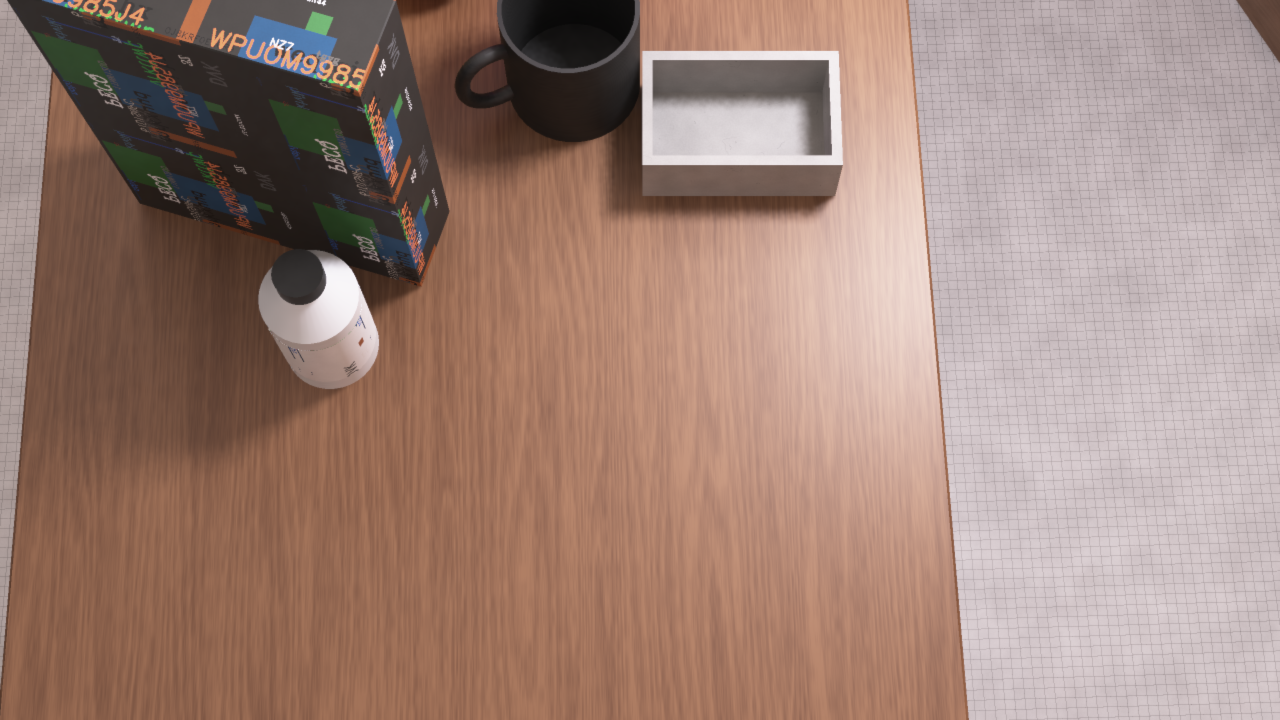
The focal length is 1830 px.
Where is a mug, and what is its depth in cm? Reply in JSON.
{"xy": [563, 44], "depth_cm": 124.4}
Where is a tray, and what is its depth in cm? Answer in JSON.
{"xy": [741, 123], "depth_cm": 122.6}
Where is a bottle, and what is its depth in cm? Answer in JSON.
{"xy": [319, 318], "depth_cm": 107.8}
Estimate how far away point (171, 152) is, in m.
1.099
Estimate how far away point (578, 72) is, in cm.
113.2
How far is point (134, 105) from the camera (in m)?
1.044
